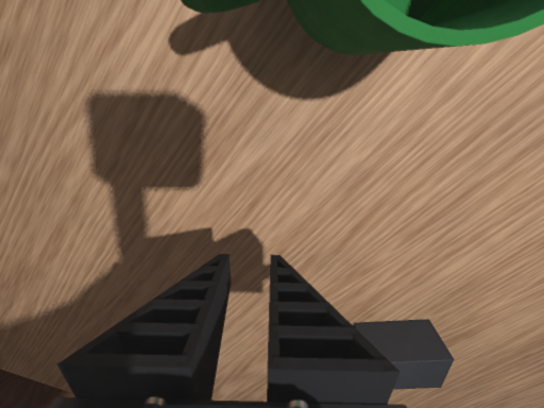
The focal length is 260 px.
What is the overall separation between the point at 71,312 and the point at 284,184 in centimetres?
21.3

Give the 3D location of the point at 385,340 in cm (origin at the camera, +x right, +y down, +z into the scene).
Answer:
(9.2, 11.1, 21.1)

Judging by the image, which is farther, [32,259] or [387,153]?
[32,259]

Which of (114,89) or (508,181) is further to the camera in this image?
(508,181)

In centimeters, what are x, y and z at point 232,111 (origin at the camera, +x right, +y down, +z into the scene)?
(-2.2, -5.1, 14.2)

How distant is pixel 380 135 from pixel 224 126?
0.090 meters

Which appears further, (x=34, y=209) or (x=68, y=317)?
(x=68, y=317)

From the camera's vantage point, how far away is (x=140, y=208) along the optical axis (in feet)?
0.562

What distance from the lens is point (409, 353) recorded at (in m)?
0.201

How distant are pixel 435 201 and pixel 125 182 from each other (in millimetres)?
199

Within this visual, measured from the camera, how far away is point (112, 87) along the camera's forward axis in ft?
0.447

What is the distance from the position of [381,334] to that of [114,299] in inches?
8.78

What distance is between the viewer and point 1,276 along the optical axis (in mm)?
199

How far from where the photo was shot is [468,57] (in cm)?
13.1

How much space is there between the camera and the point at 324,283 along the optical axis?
0.205 metres

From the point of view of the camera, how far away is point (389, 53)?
0.130 m

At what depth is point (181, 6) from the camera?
12.0 cm
